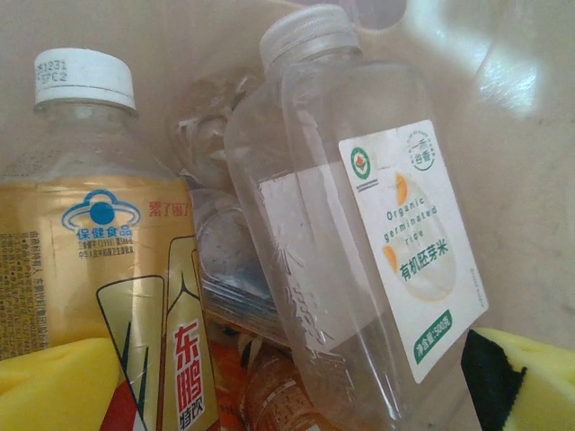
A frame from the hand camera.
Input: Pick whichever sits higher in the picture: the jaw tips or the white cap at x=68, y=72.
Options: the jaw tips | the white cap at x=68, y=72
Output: the white cap at x=68, y=72
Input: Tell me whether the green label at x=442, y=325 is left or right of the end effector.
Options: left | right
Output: right
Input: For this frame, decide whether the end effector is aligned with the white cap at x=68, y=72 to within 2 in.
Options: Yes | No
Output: No
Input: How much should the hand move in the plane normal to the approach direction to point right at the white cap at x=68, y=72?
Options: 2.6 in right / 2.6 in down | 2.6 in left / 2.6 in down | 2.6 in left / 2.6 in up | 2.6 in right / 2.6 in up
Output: 2.6 in left / 2.6 in up
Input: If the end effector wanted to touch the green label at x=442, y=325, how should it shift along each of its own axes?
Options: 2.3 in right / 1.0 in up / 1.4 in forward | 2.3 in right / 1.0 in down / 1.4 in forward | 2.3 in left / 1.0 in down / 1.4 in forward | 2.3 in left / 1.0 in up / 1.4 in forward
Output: 2.3 in right / 1.0 in down / 1.4 in forward
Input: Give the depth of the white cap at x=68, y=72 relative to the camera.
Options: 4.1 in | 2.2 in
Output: 4.1 in
